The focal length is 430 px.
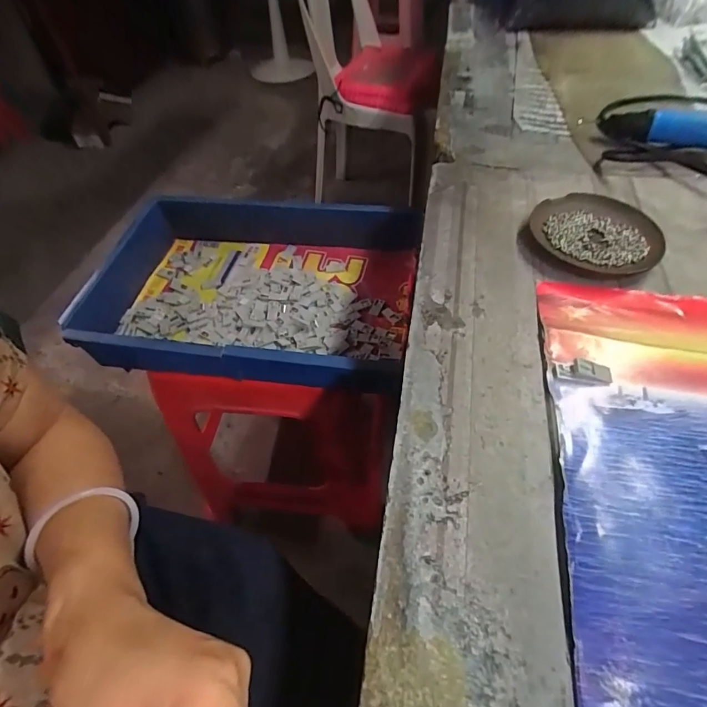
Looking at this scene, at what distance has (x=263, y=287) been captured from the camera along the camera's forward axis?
62.3 centimetres

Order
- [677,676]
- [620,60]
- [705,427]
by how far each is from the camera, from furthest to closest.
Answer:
[620,60]
[705,427]
[677,676]

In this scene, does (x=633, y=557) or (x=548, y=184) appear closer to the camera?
(x=633, y=557)

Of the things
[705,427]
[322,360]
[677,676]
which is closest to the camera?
[677,676]

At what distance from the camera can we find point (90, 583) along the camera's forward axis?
21.8 cm

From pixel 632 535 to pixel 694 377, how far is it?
14.2 centimetres

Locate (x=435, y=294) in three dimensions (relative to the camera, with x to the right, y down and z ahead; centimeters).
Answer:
(7.1, -5.0, 36.8)

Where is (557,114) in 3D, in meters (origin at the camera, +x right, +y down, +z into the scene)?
(0.271, -0.317, 0.567)

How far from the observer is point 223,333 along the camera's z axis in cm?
57.8

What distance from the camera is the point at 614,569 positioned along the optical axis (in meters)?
0.24

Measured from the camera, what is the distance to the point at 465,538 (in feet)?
0.82

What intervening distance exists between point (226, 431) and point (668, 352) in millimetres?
942

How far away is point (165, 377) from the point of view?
0.55 m

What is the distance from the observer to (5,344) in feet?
0.92

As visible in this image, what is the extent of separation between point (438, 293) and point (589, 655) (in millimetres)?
260

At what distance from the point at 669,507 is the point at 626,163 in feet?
1.33

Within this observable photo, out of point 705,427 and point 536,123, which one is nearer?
point 705,427

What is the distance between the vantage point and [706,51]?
0.62m

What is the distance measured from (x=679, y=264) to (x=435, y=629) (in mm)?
368

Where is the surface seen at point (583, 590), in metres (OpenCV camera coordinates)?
(0.124, 0.127, 0.229)

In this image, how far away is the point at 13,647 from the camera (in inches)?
9.52

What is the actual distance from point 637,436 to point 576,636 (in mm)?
136

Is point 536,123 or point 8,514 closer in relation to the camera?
point 8,514
